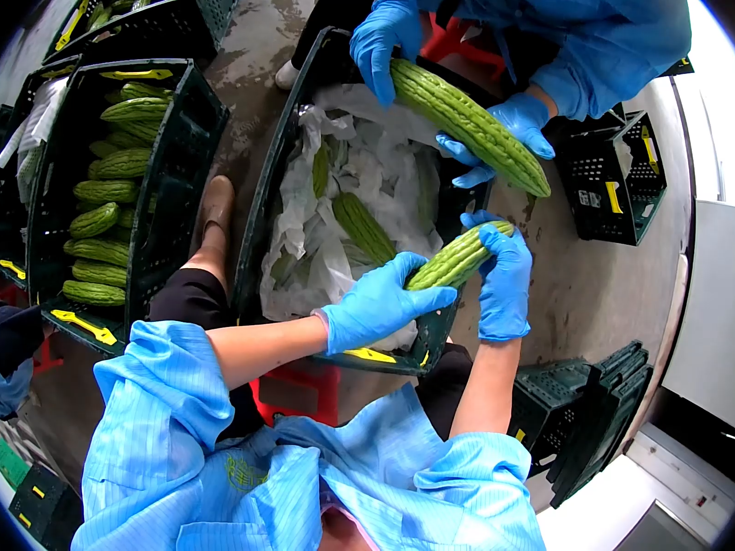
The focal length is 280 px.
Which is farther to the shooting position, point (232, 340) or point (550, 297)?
point (550, 297)

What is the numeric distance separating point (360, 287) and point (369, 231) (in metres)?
0.313

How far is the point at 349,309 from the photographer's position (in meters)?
0.301

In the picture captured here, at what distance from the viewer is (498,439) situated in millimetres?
287

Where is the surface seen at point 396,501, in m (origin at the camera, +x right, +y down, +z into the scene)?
(0.030, 0.240, 0.229)

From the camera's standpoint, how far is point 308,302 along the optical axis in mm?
642

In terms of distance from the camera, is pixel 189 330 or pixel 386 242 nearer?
pixel 189 330

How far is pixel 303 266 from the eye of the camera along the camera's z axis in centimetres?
65.4

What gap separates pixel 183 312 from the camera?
10.67 inches

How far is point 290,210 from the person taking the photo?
1.683 feet

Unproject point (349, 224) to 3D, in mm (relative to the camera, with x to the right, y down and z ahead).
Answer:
(-39, -110, 605)

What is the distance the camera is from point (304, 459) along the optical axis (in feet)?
0.742

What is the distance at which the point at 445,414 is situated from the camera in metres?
0.367

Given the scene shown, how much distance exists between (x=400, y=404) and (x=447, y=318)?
18.8cm

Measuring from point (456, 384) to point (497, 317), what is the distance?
0.572 feet

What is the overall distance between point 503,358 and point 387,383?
1.964ft

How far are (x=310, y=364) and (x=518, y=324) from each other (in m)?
0.523

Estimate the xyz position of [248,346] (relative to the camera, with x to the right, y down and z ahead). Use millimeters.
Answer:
(-117, 69, 253)

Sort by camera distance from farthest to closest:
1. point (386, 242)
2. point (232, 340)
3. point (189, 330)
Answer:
point (386, 242) → point (232, 340) → point (189, 330)

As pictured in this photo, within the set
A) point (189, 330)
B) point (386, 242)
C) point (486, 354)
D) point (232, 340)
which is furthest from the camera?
point (386, 242)

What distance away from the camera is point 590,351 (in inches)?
43.66

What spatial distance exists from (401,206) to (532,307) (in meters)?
0.669

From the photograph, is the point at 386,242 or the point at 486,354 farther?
the point at 386,242
